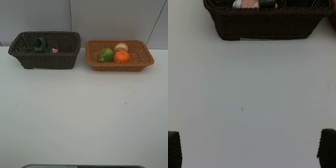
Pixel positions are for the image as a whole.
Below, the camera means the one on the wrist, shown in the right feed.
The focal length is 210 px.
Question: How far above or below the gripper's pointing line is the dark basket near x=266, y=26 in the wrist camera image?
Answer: That's 3 mm up, gripper frame.

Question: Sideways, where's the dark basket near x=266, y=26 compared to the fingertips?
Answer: It comes to 55 mm to the right.

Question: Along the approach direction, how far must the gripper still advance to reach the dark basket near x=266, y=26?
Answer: Around 428 mm forward.

